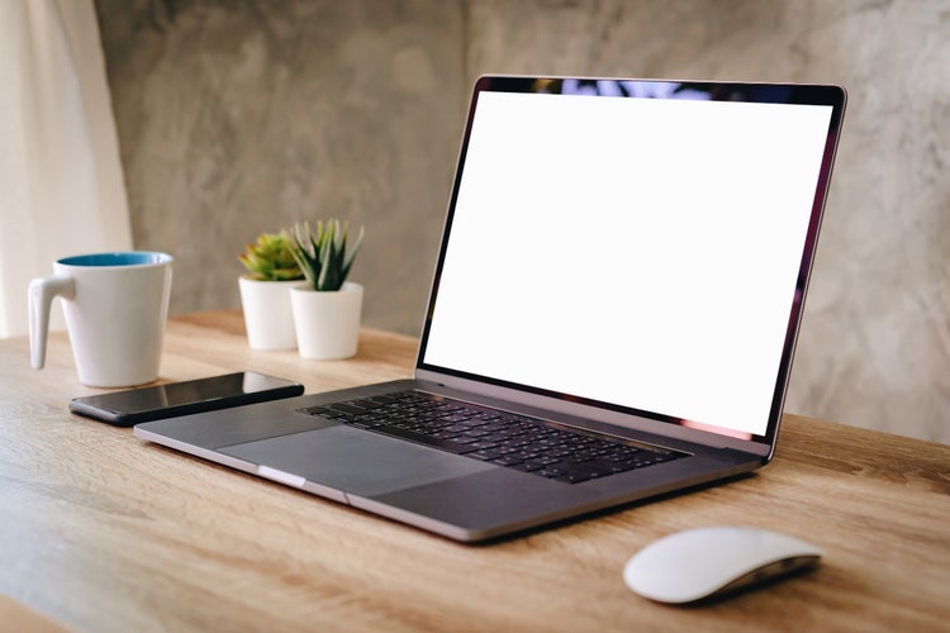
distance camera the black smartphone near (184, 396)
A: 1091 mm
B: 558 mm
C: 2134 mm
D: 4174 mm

A

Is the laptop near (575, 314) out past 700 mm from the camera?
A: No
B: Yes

B

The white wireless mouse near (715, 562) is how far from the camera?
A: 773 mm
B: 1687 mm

A

